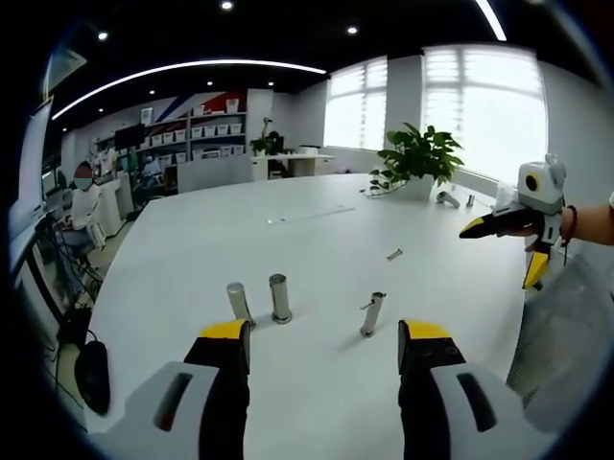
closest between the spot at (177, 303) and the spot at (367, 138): spot at (177, 303)
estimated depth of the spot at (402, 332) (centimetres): 10
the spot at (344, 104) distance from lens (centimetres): 343
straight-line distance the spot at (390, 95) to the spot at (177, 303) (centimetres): 339
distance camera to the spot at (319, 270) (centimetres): 35
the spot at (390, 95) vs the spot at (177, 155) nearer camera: spot at (390, 95)
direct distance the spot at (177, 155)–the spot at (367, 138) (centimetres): 422
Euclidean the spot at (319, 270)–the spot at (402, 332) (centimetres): 25
